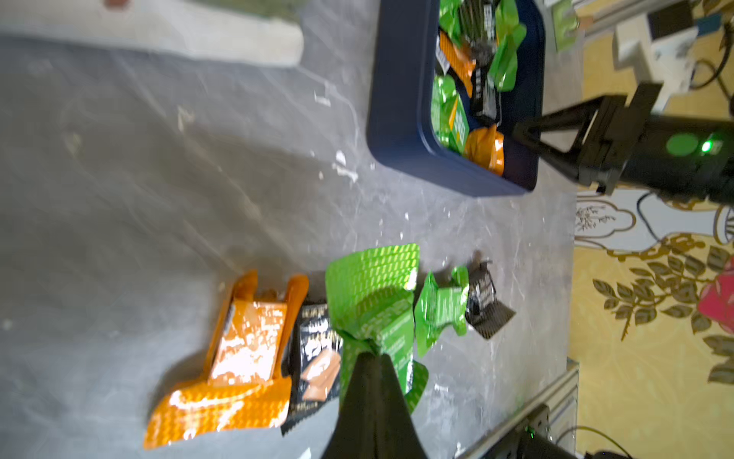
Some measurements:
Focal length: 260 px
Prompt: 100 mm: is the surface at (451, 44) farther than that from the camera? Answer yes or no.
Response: yes

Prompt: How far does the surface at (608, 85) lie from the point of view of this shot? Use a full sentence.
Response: Along the camera's viewing axis, the surface at (608, 85) is 578 mm out.

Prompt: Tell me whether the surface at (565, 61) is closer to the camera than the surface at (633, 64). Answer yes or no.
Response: no

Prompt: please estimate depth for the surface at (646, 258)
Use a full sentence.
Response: The distance between the camera and the surface at (646, 258) comes out to 519 mm.

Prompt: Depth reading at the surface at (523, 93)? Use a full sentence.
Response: Relative to the camera, the surface at (523, 93) sits at a depth of 291 mm.

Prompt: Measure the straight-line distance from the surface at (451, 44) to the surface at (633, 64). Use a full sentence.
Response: The distance of the surface at (451, 44) from the surface at (633, 64) is about 169 mm.

